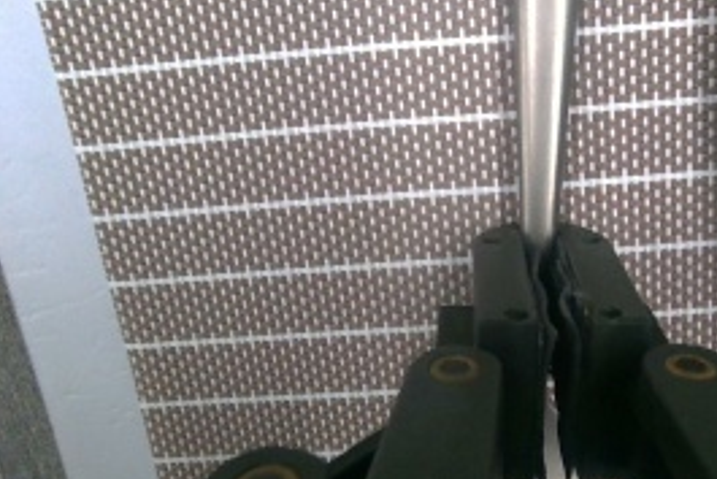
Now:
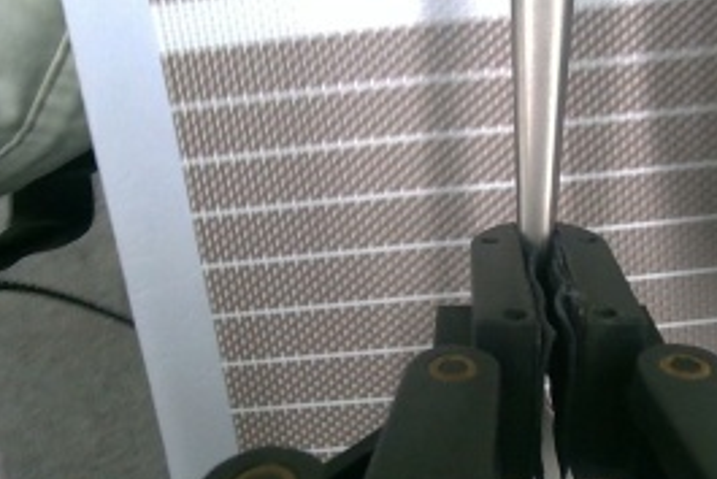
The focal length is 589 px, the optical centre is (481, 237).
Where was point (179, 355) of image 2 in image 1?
[87, 391]
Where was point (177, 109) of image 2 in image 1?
[65, 77]
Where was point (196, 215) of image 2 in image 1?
[98, 218]
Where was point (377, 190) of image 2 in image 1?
[335, 190]
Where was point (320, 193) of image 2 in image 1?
[260, 194]
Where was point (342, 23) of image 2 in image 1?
out of view
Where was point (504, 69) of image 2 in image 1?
[505, 33]
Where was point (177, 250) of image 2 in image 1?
[76, 262]
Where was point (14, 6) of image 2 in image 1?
out of view
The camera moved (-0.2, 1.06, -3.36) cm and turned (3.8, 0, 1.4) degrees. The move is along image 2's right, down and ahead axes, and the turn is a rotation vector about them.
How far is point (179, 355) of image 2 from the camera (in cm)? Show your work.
Same point in image 1: (87, 391)
Lens distortion: small
With the camera's turn undone = (87, 391) rotated by (-3.8, 0, -1.4) degrees = (83, 443)
Shift in x = 83 - 179 = -96 px
Pixels from centre = 83 - 481 = -398 px
Depth = (focal length * move right - pixels from centre * move ahead) / shift = (589 * (-0.2) - (-398) * (-3.36)) / (-96) = (-117.8 - 1337.28) / (-96) = -1455.08 / (-96) = 15.2 cm
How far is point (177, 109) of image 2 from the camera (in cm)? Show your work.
Same point in image 1: (65, 77)
Lens distortion: small
With the camera's turn undone = (65, 77) rotated by (-3.8, 0, -1.4) degrees = (68, 128)
Shift in x = 68 - 177 = -109 px
Pixels from centre = 68 - 481 = -413 px
Depth = (focal length * move right - pixels from centre * move ahead) / shift = (589 * (-0.2) - (-413) * (-3.36)) / (-109) = (-117.8 - 1387.68) / (-109) = -1505.48 / (-109) = 13.8 cm
